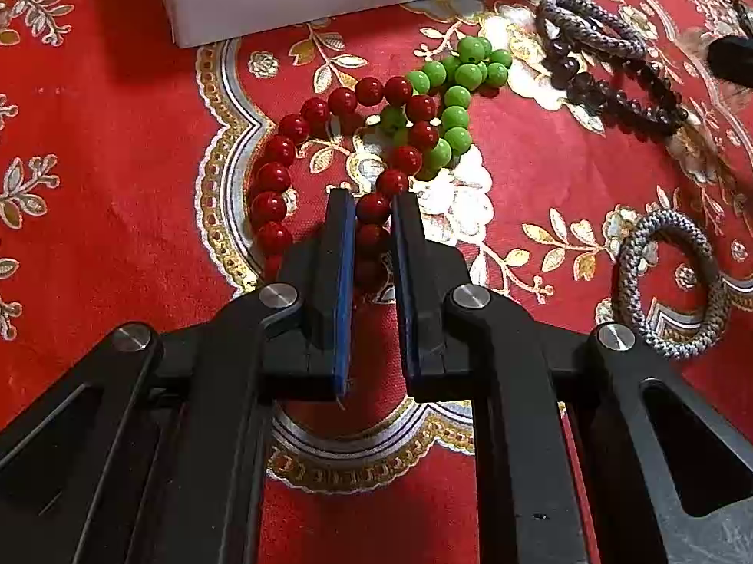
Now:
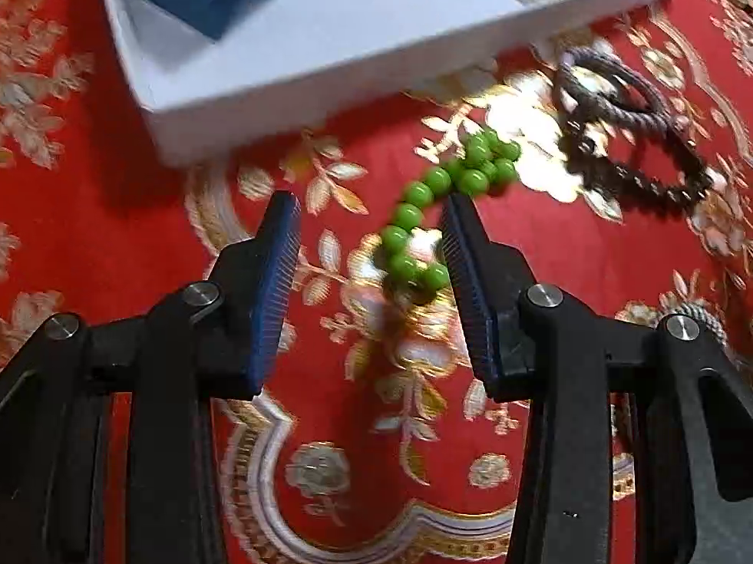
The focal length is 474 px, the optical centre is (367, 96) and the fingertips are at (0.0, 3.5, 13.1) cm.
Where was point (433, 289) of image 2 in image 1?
[436, 166]
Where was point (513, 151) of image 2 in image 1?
[504, 57]
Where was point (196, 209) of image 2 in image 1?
[205, 83]
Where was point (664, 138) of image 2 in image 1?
[640, 74]
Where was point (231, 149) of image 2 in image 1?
[242, 35]
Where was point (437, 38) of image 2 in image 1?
out of view
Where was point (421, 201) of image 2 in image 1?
[421, 87]
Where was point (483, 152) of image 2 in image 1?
[479, 49]
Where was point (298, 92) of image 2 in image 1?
out of view
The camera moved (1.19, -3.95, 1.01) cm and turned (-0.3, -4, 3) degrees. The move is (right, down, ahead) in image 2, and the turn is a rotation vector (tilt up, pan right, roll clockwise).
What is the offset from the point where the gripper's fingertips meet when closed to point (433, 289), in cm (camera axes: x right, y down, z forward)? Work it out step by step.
In image 1: (436, 166)
Lens distortion: too large to triangulate
Estimated depth ≈ 13.4 cm
Right of the camera ≈ 2.0 cm
Down from the camera ≈ 5.8 cm
From the fingertips = (right, down, depth) - fingertips = (2.0, 5.8, 13.4) - (0.0, 3.5, 13.1) = (2.0, 2.3, 0.3) cm
Between the fingers? no
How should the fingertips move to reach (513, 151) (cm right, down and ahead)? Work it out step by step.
In image 1: (504, 57)
Lens distortion: small
With the camera's turn undone = (504, 57) rotated by (0.3, 4, -3) degrees = (538, 45)
Shift in y = 45 - 151 = -106 px
Pixels from centre = 45 - 96 = -51 px
Depth = (focal length × move down - pixels from centre × move ahead) / shift = (474 × (-3.95) - (-51) × 1.01) / (-106) = (-1872.3 - (-51.51)) / (-106) = -1820.79 / (-106) = 17.2 cm
Right of the camera ≈ 5.5 cm
Down from the camera ≈ 2.1 cm
From the fingertips = (right, down, depth) - fingertips = (5.5, 2.1, 17.2) - (0.0, 3.5, 13.1) = (5.5, -1.4, 4.1) cm
Between the fingers? no
